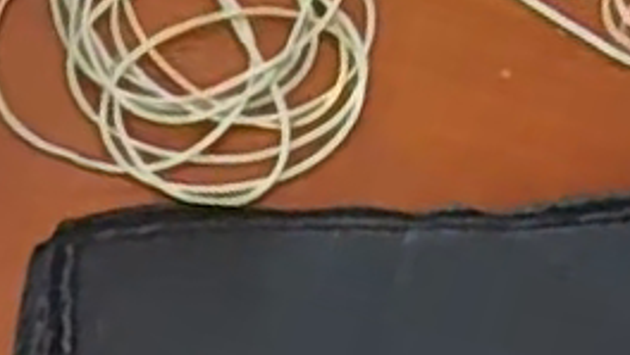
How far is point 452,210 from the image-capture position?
16.03 inches

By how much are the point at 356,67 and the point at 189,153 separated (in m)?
0.058

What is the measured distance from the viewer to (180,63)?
0.420 meters

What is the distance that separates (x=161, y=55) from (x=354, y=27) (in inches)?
2.31

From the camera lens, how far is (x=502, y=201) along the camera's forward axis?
16.28 inches

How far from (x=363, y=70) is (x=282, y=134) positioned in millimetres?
34

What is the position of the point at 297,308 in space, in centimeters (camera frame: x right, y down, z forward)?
(-0.5, 3.4, 38.0)

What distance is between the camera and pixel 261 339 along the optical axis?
37.3 centimetres

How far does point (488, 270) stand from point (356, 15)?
91mm

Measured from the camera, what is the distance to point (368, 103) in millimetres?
425

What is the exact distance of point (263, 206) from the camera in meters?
0.402

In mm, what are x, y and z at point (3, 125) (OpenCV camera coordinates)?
(-88, -15, 405)

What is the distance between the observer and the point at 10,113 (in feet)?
1.334

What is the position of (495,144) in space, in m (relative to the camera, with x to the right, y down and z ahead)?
(0.052, -0.010, 0.426)

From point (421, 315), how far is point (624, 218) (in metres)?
0.064

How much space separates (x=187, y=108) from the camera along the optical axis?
0.413m

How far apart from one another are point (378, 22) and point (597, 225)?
0.294 ft

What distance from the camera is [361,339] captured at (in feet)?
1.251
